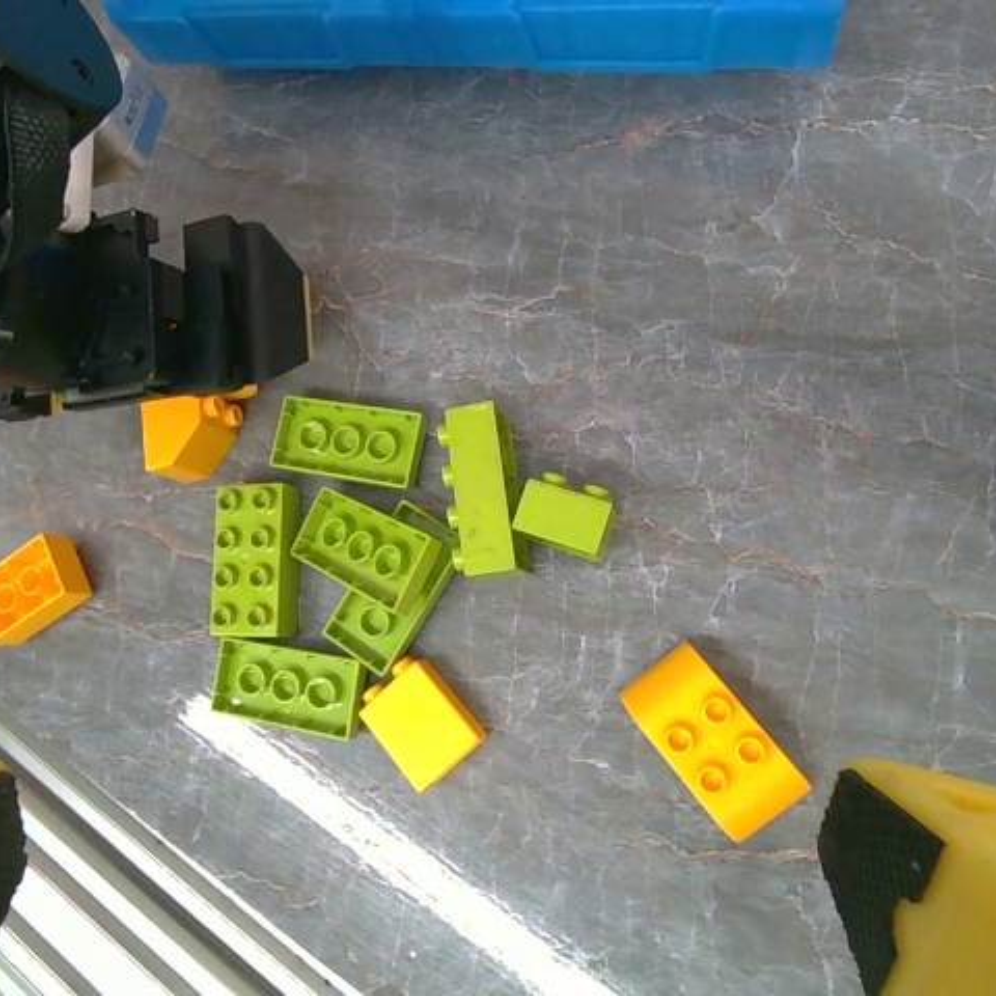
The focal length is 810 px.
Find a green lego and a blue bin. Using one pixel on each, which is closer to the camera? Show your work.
Green lego: at (360, 445), depth ~ 33.9 cm
Blue bin: at (567, 36), depth ~ 30.8 cm
Comparison: 30.8 < 33.9
Closer: blue bin
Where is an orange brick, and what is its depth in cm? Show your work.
Pixel: (721, 752)
Edge pixels: (676, 774), (747, 714)
Size in the image = sqrt((747 - 676)**2 + (774 - 714)**2) = 93 px
True size ~ 3.1 cm
Depth = focal length * true size / size in the image = 810 * 3.1 / 93 = 27.0 cm
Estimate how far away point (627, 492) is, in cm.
31.3
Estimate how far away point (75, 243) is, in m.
0.27
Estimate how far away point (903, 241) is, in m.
0.30
